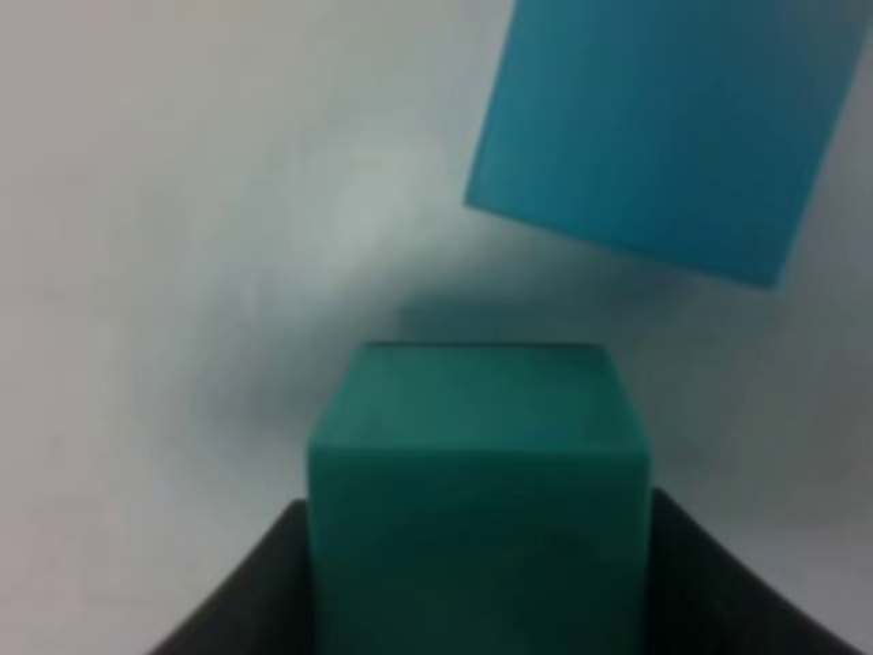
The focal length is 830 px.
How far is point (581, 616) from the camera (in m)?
0.11
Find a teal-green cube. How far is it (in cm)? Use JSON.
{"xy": [476, 463], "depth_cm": 10.9}
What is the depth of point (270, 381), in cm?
15.9
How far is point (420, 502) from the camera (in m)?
0.11
